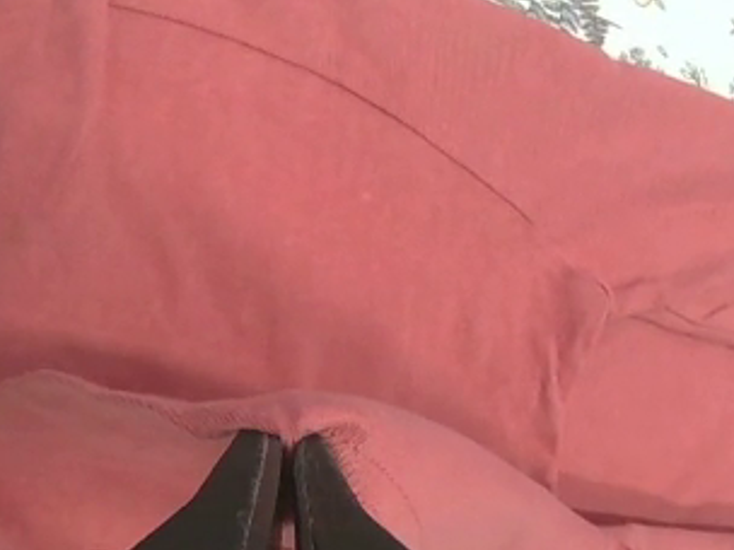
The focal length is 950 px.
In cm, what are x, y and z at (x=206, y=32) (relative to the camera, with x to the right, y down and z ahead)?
(-4.5, -6.7, 26.6)

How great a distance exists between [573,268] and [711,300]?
0.218 ft

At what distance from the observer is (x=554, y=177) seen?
13.08 inches

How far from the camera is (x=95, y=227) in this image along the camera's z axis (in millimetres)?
250

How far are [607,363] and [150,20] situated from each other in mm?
199

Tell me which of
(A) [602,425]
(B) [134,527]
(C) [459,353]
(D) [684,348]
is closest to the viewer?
(B) [134,527]

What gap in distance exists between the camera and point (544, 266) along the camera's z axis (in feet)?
1.081

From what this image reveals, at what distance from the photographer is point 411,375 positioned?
11.93 inches

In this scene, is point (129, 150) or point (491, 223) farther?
point (491, 223)

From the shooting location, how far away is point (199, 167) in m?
0.267

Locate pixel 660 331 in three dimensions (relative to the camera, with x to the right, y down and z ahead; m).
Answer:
(0.109, 0.022, 0.362)

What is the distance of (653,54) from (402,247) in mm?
131

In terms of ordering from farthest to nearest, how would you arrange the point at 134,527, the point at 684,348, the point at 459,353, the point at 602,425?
the point at 684,348 > the point at 602,425 > the point at 459,353 > the point at 134,527

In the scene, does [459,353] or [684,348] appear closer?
[459,353]

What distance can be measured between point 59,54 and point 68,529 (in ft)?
0.394

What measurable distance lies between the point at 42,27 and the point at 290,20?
7.4 centimetres

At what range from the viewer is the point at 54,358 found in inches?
9.68

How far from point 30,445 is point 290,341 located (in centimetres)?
9.3

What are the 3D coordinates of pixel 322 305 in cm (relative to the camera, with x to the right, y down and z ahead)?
(-1.4, 0.9, 28.7)

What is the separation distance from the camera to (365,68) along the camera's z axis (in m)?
0.296

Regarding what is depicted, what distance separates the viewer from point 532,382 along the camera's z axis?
12.82 inches

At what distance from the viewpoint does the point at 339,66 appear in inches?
11.46
